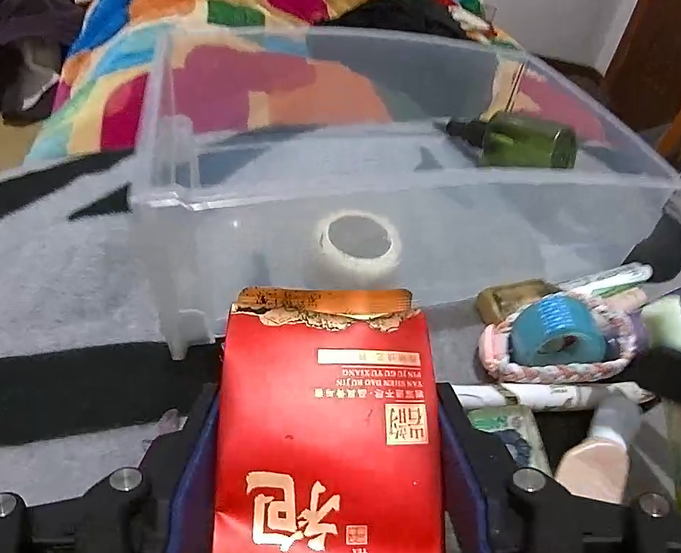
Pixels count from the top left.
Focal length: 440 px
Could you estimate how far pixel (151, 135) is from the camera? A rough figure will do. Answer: Approx. 127 mm.
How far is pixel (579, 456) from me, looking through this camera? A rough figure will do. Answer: Approx. 128 mm.
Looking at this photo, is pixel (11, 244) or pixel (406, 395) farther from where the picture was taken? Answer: Pixel (11, 244).
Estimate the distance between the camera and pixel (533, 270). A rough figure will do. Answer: Approx. 197 mm.
